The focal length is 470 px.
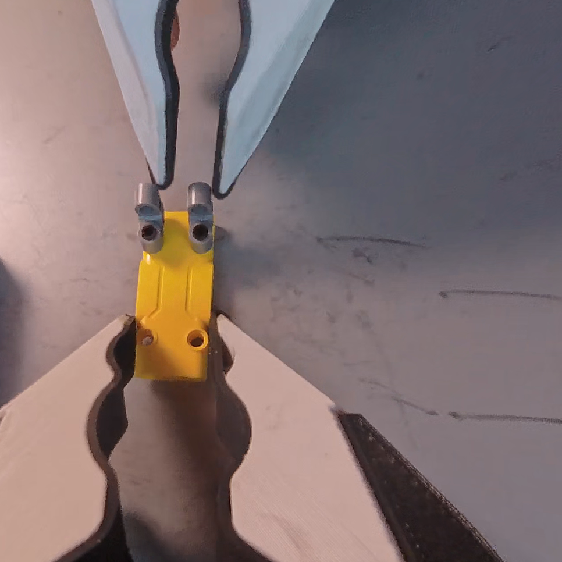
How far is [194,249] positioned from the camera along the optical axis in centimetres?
15.4

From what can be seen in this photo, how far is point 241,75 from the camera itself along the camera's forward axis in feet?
0.432

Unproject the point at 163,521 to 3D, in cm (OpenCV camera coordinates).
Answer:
(-3.5, 7.4, 12.9)

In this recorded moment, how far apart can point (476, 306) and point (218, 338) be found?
3.18 inches

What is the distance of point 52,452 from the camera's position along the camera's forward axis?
75 millimetres

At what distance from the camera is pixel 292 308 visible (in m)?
0.157

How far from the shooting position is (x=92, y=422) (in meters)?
0.084

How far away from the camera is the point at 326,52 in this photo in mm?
194

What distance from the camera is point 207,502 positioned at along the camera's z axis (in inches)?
5.19

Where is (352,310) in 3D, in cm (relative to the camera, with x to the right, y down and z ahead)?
(2.1, 1.1, 15.7)

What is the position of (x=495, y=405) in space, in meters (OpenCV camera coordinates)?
(0.060, 0.038, 0.146)

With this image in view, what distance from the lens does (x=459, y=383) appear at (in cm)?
14.8

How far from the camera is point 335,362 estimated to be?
15.0 cm
